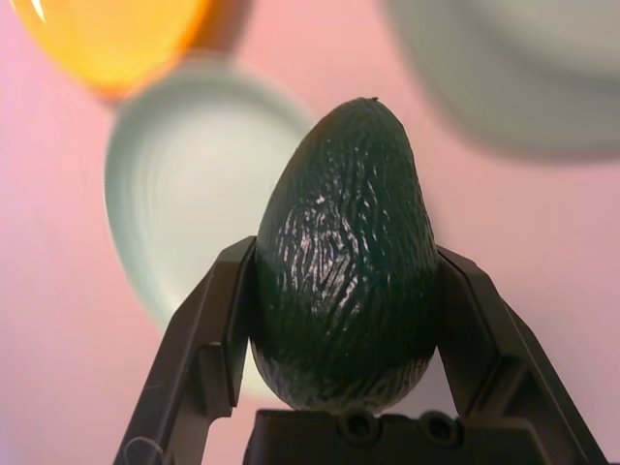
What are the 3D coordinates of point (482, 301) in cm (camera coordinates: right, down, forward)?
(4.1, 1.6, 9.1)

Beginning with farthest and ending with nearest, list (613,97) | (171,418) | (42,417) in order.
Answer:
(42,417)
(613,97)
(171,418)

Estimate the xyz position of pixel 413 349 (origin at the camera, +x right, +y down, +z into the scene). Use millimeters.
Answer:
(25, 28, 93)

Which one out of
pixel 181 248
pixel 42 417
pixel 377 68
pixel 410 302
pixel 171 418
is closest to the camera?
pixel 171 418

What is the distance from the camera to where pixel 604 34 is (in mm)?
120

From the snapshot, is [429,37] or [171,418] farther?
[429,37]

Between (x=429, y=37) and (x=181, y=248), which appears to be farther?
(x=181, y=248)

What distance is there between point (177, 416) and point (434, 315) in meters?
0.06

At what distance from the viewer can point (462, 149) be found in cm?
15.4

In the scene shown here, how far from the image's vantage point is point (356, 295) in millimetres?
87

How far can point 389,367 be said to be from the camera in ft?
0.30

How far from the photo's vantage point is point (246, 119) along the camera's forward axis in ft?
0.63

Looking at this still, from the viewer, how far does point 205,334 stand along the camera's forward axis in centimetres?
8.0

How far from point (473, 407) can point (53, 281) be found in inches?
15.92

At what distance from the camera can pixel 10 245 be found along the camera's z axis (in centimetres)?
39.5

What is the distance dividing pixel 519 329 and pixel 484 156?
8.7 cm

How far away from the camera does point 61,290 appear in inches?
14.49

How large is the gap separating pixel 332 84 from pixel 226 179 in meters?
0.08

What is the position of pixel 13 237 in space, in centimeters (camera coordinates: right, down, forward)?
(-30.4, 0.3, 38.7)

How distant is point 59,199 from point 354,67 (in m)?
0.28

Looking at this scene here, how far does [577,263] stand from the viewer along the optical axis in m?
0.14

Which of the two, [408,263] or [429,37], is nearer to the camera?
[408,263]

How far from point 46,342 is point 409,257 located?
1.545 ft
